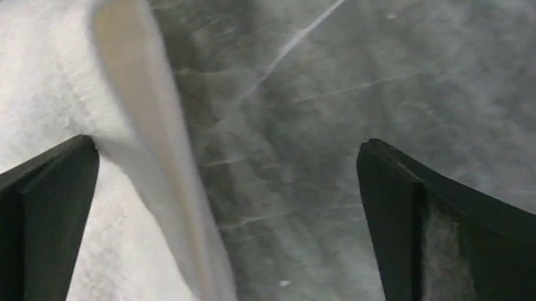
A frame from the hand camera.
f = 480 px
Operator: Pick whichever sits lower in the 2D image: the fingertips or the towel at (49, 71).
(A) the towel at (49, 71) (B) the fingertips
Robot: B
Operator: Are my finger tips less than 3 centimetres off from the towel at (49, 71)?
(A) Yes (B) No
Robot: B
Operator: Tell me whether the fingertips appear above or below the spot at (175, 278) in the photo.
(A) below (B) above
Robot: B
